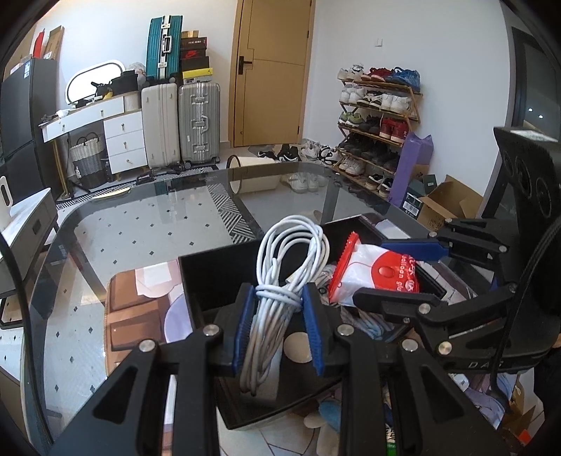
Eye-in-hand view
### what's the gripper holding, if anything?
a coiled white cable

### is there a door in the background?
yes, a closed wooden one

### I'd like the distance from the camera to the spot at <140, 309>.
approx. 6.9 inches

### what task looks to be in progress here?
moving a bundled cable into or out of a bin

